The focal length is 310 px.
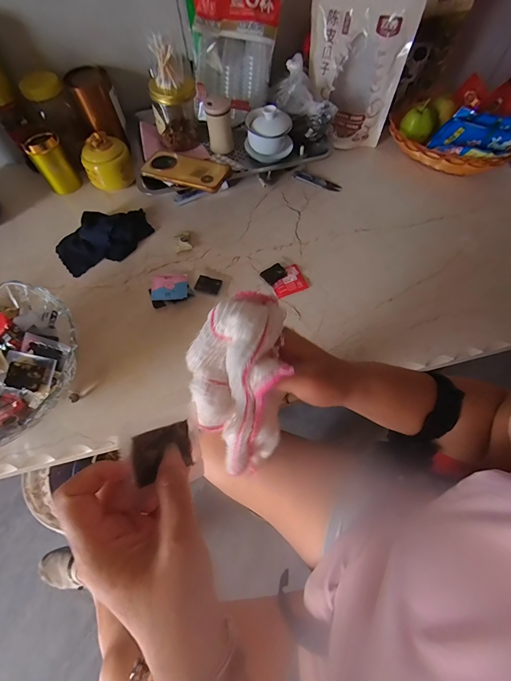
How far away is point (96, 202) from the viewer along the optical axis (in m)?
0.652

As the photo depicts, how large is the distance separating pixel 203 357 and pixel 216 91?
2.152 feet

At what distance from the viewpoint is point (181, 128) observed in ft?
2.110

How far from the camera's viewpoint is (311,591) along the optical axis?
0.349 m

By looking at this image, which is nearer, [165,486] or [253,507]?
[165,486]

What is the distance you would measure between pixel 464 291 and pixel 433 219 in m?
0.174

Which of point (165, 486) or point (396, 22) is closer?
point (165, 486)

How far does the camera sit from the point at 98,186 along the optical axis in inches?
26.01

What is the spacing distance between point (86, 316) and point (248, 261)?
0.297 m

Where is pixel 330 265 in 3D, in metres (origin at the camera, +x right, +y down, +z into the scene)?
(0.139, -0.138, 0.573)

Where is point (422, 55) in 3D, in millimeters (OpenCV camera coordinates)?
(354, -607, 660)

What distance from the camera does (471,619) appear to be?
0.553 feet

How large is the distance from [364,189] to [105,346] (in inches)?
23.13

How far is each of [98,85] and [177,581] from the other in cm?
80.1

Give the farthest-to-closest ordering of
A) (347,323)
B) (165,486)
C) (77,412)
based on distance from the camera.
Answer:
(347,323), (77,412), (165,486)

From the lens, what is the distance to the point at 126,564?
16.5cm

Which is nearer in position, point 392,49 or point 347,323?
point 347,323

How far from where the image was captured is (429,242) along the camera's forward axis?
1.944 feet

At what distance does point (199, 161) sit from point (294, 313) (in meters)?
0.341

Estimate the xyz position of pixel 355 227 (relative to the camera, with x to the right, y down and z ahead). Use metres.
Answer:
(0.196, -0.222, 0.608)

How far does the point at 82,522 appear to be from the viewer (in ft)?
0.559

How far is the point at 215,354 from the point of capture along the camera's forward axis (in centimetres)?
23.6

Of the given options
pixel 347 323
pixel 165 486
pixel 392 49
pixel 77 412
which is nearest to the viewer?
pixel 165 486
